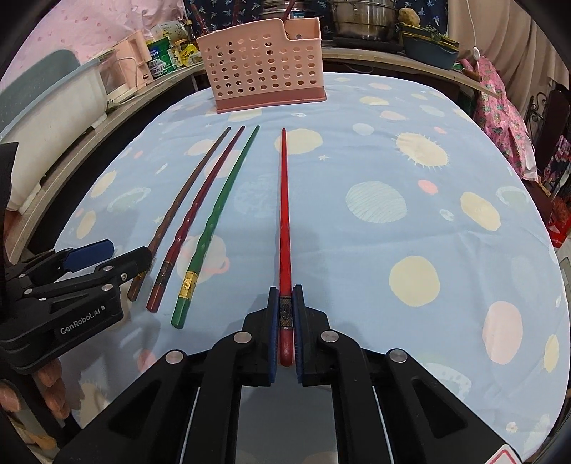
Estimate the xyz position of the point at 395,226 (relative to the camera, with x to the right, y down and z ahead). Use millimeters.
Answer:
(79, -10, 146)

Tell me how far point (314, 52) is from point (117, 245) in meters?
0.351

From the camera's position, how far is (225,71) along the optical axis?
0.857ft

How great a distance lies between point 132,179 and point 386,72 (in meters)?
0.823

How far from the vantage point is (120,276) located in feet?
0.380

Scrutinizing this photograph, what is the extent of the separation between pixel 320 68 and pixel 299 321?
13.24 inches

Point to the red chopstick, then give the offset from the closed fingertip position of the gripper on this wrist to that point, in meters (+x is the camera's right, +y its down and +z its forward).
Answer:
(284, 213), offset (-0.003, -0.056, 0.034)

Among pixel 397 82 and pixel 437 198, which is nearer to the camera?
pixel 437 198

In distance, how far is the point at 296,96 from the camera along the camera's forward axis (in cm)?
29.1

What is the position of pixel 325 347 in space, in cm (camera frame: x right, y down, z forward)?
(1.3, 3.8, 7.0)

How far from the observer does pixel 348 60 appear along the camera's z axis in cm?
52.9

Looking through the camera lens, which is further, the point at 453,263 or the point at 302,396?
the point at 453,263

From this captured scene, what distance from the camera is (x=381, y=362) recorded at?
0.065 meters

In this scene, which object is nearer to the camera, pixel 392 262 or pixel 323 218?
pixel 392 262

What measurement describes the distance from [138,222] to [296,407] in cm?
21.4

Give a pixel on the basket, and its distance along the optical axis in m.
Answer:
(264, 64), 0.248 m

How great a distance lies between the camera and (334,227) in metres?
0.154

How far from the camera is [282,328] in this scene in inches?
4.35

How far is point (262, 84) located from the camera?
0.909ft
